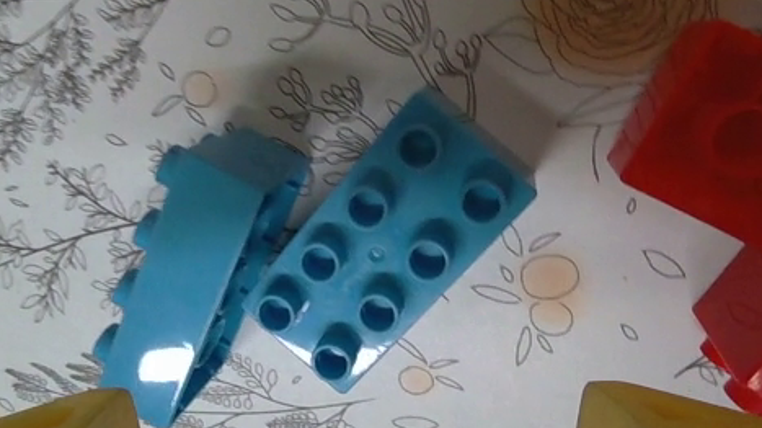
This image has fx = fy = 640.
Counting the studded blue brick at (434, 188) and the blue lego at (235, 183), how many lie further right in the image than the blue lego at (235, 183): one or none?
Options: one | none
one
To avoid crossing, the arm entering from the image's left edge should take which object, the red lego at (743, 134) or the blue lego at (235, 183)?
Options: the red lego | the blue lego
the blue lego
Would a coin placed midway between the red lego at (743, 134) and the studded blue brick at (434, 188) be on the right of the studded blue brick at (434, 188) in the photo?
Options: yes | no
yes
